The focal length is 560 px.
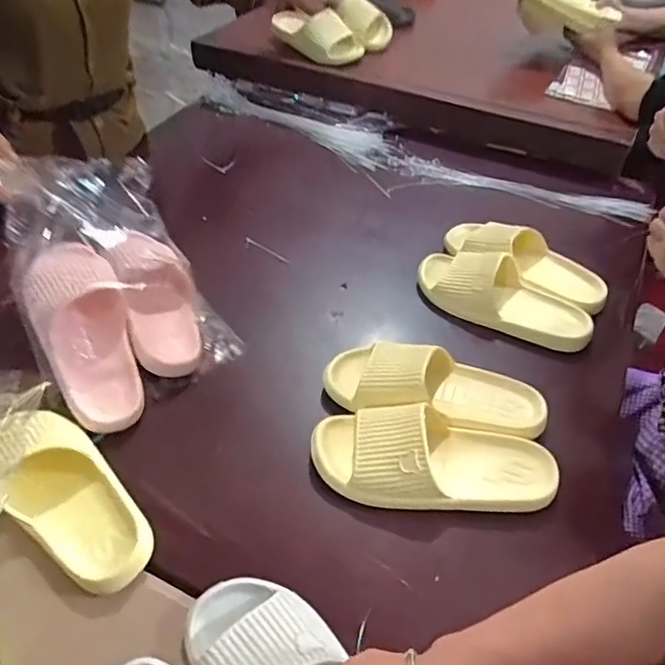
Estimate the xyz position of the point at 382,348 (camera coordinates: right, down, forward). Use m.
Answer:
(0.062, 0.020, 0.692)

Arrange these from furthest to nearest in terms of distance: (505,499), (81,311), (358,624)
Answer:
(81,311)
(505,499)
(358,624)

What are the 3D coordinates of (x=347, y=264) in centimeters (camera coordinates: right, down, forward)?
(2.3, -10.5, 86.4)

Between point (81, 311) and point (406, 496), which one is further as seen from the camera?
point (81, 311)

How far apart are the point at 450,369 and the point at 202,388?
313 mm

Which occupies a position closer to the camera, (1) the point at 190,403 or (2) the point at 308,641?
(2) the point at 308,641

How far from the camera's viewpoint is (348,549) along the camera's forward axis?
561 millimetres

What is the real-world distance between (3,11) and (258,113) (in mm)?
519

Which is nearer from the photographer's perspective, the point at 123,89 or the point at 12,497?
the point at 12,497

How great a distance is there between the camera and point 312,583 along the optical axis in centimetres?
53.9

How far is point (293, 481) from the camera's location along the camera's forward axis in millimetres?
625

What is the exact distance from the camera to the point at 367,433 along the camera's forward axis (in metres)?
0.62

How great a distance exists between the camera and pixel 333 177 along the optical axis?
3.416ft

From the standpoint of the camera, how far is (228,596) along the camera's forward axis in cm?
51.4

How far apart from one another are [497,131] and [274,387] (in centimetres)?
70.3

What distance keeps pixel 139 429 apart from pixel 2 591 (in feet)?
0.68

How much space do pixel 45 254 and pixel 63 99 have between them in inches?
13.09

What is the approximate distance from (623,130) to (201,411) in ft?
2.83

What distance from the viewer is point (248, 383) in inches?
28.29

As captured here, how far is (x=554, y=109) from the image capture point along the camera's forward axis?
105.1 cm

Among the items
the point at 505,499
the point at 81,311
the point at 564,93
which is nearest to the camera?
the point at 505,499

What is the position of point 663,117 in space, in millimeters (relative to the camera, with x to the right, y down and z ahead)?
(399, -259, 673)

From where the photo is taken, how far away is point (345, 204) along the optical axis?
0.96m
